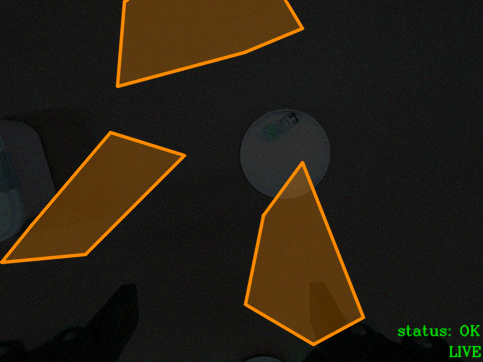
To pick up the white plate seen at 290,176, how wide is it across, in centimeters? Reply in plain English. 18.5 centimeters or so.
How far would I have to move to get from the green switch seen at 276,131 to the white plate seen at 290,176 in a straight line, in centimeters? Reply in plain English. Roughly 10.3 centimeters.
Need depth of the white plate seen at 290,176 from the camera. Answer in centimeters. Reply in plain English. 61.8 centimeters.
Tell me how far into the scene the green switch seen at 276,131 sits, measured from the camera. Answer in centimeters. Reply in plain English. I'd estimate 57.8 centimeters.
